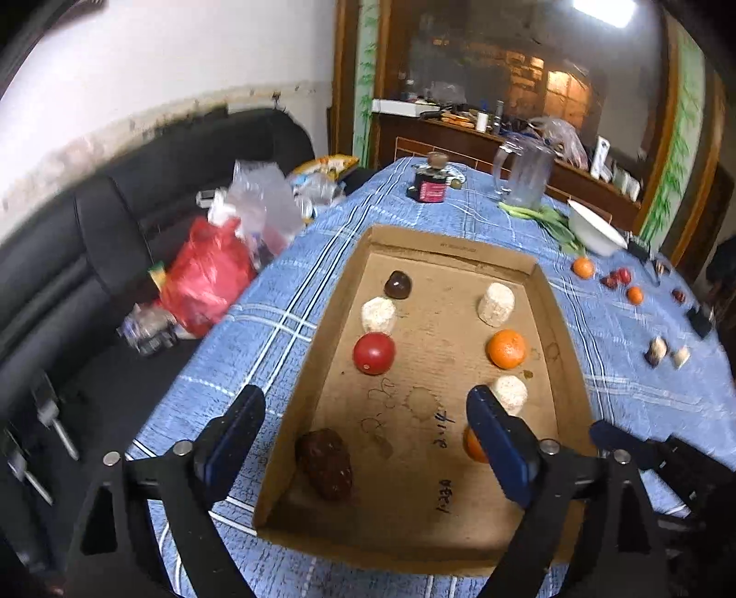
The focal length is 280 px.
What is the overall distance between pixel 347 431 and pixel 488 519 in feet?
0.372

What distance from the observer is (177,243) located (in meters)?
0.740

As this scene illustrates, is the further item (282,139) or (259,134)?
(282,139)

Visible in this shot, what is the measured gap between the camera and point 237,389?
18.0 centimetres

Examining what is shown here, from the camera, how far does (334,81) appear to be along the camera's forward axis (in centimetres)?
105.6

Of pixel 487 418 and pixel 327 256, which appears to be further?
pixel 327 256

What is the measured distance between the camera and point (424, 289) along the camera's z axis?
28.4 centimetres

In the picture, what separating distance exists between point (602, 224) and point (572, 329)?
1.193ft

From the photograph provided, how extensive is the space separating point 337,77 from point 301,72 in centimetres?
25.2

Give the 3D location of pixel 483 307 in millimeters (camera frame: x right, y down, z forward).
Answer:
(109, -2, 250)

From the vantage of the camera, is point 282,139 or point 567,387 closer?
point 567,387

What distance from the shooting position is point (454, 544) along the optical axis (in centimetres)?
12.1

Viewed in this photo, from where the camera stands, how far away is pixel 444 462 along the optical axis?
161 millimetres

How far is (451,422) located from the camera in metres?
0.182

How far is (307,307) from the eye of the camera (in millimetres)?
250

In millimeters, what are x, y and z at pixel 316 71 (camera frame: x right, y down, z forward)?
(-283, -1347, 1153)

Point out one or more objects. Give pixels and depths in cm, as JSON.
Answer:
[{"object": "dark round fruit", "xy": [398, 285], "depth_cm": 25.9}, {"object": "shallow cardboard tray", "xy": [453, 251], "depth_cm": 30.3}, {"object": "white bowl", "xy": [596, 228], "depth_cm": 35.4}, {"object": "dark red date", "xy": [324, 465], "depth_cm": 13.8}, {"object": "jar", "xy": [433, 184], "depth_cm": 42.6}, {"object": "red tomato", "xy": [374, 353], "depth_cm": 19.4}]

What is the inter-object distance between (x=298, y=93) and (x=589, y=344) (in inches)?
63.91
